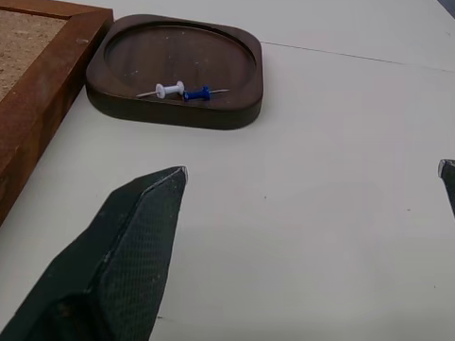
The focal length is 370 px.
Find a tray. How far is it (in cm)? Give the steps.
Location: (174, 72)
Endpoints: (90, 62), (264, 81)
Size in pixels = √((264 − 90)² + (81 − 62)²) = 175 px
Actual size ≈ 9.1 cm
Distance from the camera = focal length × actual size ÷ size in pixels = 370 × 9.1 ÷ 175 = 19.2 cm
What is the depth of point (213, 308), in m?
0.12
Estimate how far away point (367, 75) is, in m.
0.27
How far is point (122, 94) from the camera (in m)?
0.17
